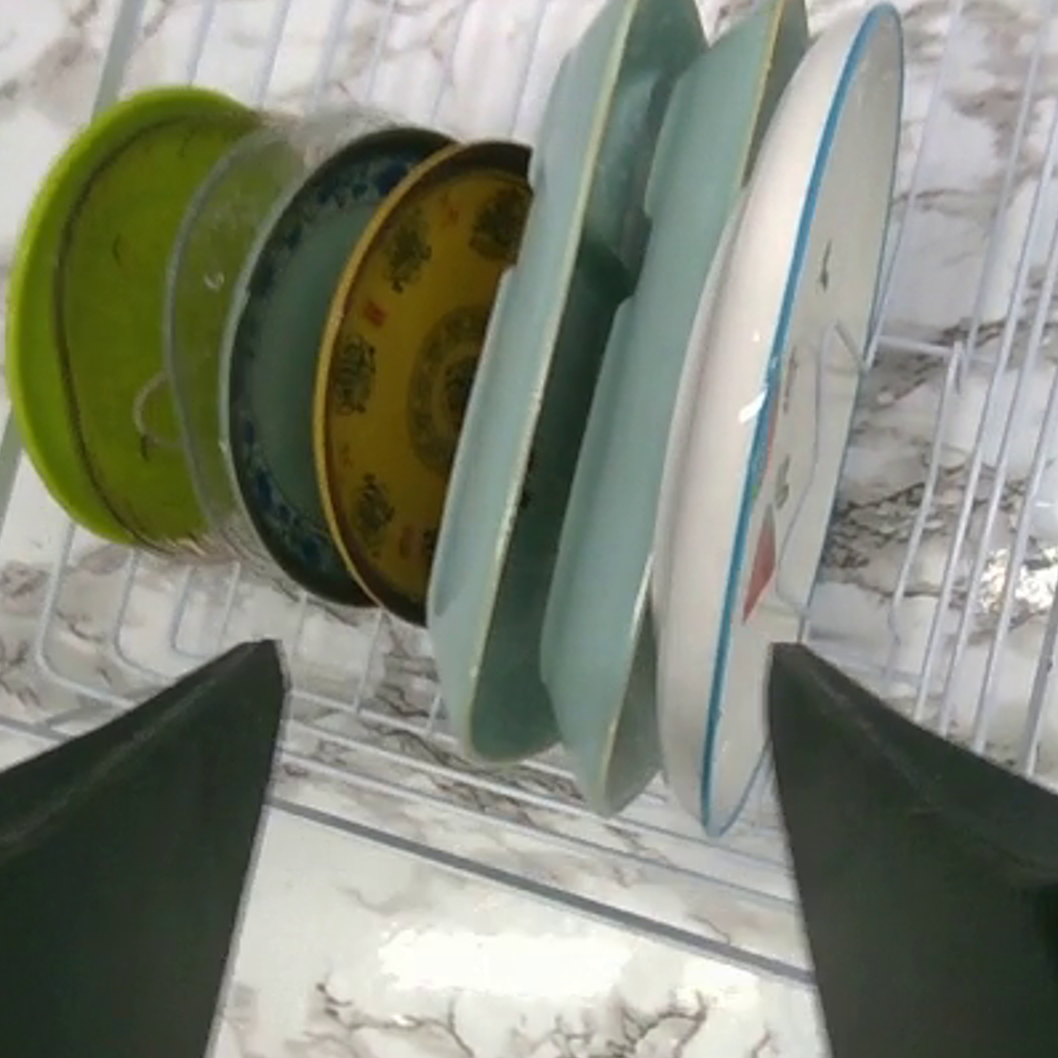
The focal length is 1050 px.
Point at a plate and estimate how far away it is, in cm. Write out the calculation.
Location: (409, 321)
Edges: (351, 569), (457, 148)
Span in pixels = sqrt((457 - 351)**2 + (569 - 148)**2) = 434 px
Actual span ~ 12.1 cm
Distance = focal length * actual span / span in pixels = 1050 * 12.1 / 434 = 29.3 cm
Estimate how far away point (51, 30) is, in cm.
46.1
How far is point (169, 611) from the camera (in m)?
0.428
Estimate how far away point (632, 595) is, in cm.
22.7
